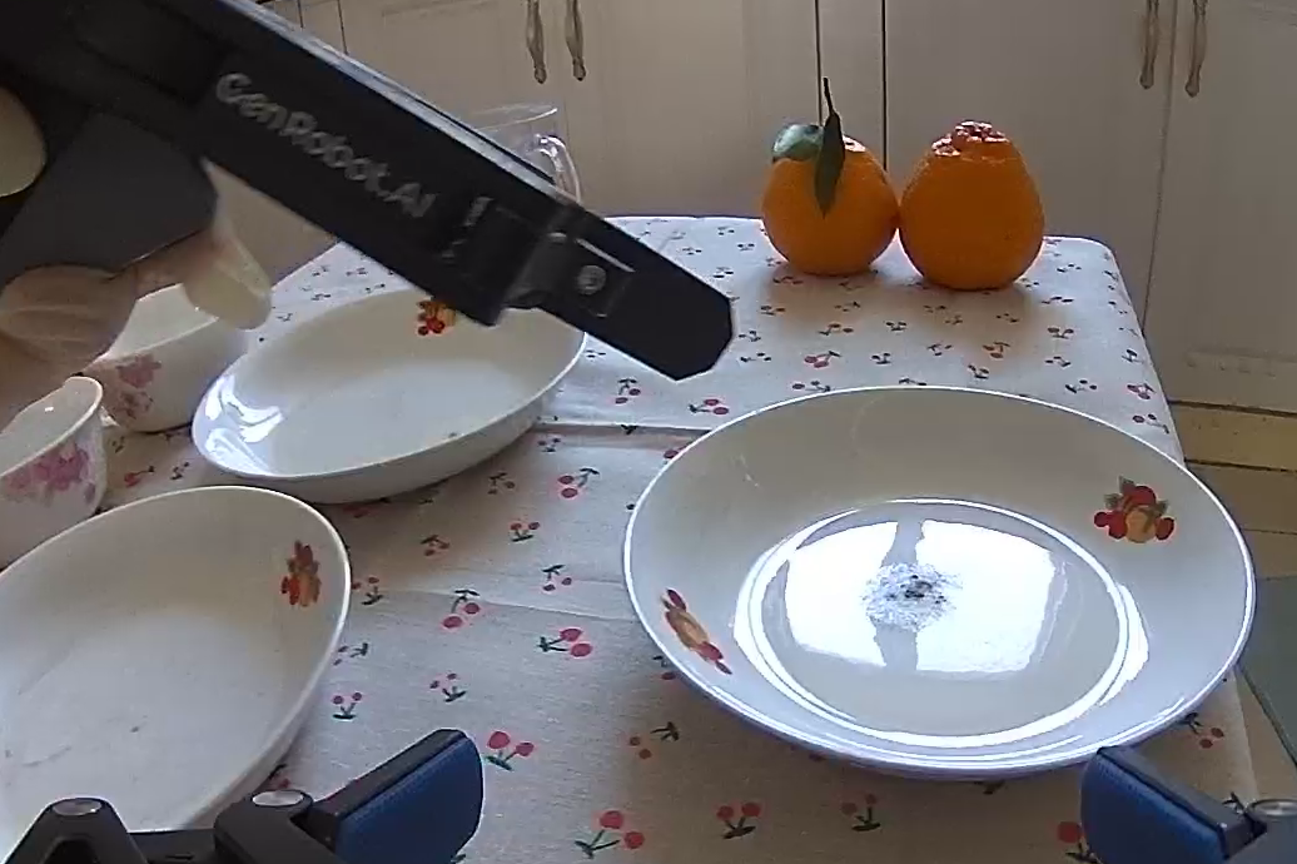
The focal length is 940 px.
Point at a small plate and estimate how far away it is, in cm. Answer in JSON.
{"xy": [958, 582], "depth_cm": 28.4}
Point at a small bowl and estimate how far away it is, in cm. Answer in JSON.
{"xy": [34, 481], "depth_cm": 28.8}
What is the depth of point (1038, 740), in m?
0.23
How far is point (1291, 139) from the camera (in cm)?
102.6
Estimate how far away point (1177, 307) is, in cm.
120.8
